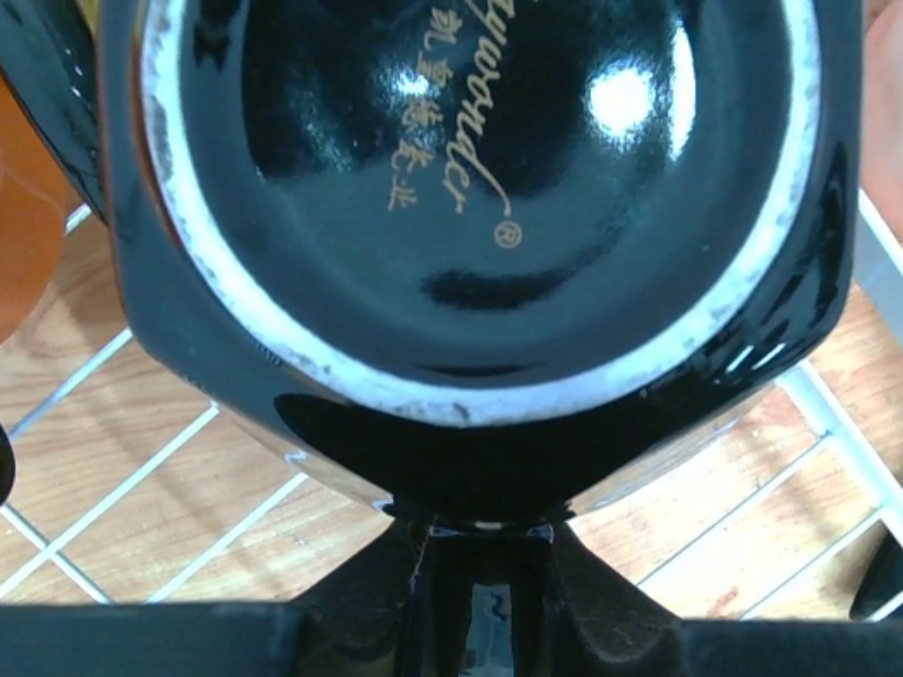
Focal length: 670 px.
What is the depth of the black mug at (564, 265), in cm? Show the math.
Physical size ≈ 8.5 cm
Edges: (117, 265), (850, 265)
Apparent size = 850 - 117 = 733 px
Depth = focal length × physical size / apparent size = 670 × 8.5 / 733 = 7.8 cm
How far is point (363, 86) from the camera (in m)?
0.077
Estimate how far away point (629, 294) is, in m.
0.078
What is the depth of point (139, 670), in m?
0.032
